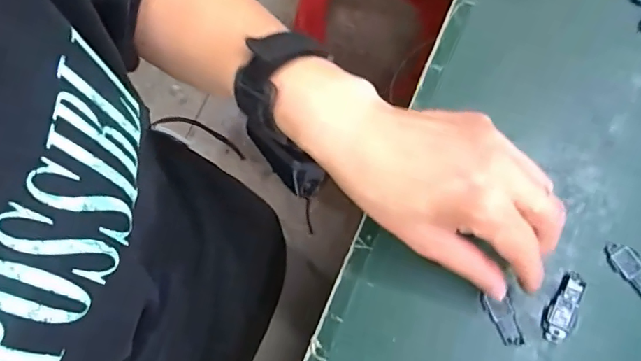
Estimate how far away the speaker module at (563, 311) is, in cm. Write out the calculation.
Edges: (571, 271), (553, 342)
Real span ≈ 4.5 cm
Apparent span = √((571 − 553)² + (342 − 271)²) = 73 px
Focal length ≈ 500 px
Depth = focal length × real span ÷ apparent span = 500 × 4.5 ÷ 73 = 30.8 cm
